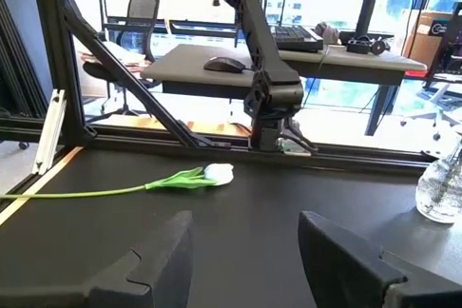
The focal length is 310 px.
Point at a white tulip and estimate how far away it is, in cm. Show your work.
Position in the image: (217, 171)
Opposite edges: (204, 174), (233, 174)
Span in pixels = 233 - 204 = 29 px
Real span ≈ 4.9 cm
Distance from the camera = focal length · real span / span in pixels = 310 · 4.9 / 29 = 52.4 cm
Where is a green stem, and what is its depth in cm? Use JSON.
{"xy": [92, 194], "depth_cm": 44.7}
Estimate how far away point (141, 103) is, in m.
0.541
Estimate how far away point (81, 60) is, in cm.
53.1
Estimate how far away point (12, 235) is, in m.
0.365
